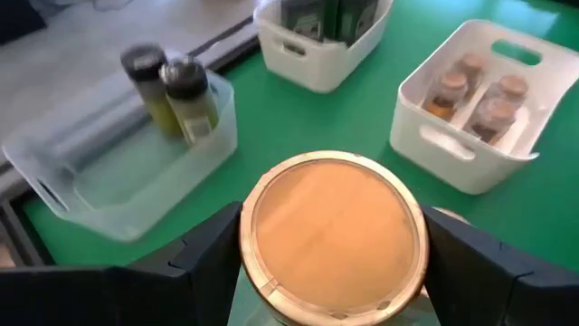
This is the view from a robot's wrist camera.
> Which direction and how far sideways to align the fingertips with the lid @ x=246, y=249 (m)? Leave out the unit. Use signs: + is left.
0.023
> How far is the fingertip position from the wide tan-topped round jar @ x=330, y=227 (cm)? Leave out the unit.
1.9
